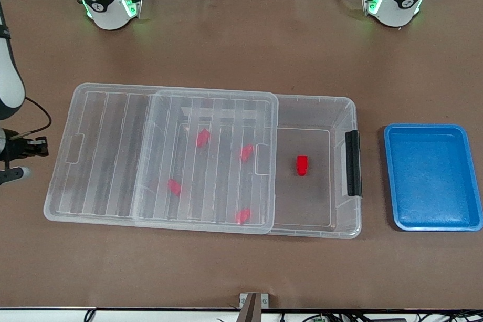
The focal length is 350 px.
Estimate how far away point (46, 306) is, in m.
0.975
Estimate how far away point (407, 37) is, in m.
1.271
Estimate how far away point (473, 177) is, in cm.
105.3
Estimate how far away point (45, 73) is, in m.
1.239
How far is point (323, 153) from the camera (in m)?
1.116
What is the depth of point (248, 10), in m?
1.312
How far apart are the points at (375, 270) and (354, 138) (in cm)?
38.8
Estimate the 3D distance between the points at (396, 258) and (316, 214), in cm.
25.6
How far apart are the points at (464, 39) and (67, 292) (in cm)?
155.3
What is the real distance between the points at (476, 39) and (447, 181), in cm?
57.0
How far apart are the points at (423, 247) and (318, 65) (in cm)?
67.1
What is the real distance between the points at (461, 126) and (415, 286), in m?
0.519
